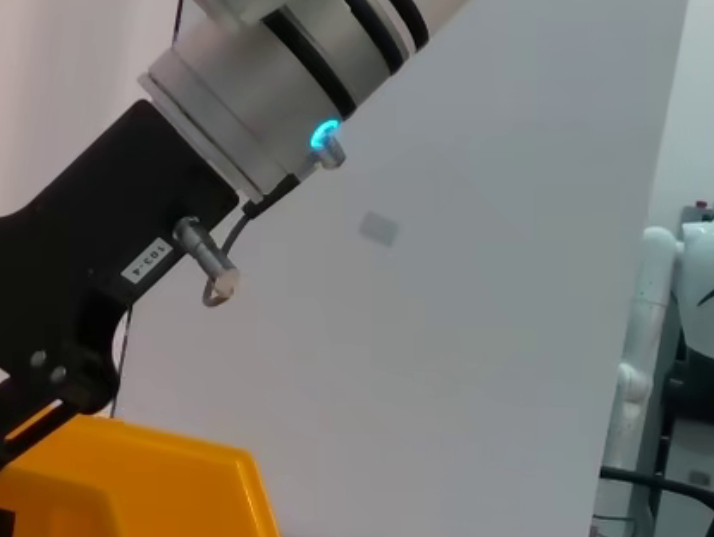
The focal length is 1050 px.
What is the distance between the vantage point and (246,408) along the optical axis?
845 millimetres

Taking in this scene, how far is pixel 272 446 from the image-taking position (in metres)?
0.839

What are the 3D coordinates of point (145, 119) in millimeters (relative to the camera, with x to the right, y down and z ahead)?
(-75, -53, 383)

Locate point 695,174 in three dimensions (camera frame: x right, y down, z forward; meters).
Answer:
(0.810, -0.225, 2.492)

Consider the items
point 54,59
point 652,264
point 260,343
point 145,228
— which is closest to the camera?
point 145,228

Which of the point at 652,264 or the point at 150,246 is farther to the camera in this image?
the point at 652,264

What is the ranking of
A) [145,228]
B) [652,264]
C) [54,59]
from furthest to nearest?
[652,264]
[54,59]
[145,228]

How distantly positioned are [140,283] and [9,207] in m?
0.373

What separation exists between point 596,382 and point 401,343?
0.153 metres

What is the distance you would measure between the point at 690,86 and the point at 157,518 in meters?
2.223

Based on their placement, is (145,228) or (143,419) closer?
(145,228)

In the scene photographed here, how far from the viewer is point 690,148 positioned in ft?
8.188

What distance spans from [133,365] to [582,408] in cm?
36.6

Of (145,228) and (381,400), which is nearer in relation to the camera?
(145,228)

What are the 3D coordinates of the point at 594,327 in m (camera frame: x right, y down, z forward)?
(0.181, 0.045, 0.789)

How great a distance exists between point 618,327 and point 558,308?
0.157ft

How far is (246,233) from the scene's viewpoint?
0.851 meters

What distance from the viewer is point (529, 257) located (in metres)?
0.799

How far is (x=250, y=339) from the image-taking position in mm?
847

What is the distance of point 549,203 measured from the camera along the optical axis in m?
0.797

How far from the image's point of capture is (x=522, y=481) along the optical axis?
79.6 centimetres

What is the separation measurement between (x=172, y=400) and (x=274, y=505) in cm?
12.0

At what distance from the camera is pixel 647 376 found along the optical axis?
2.275 m
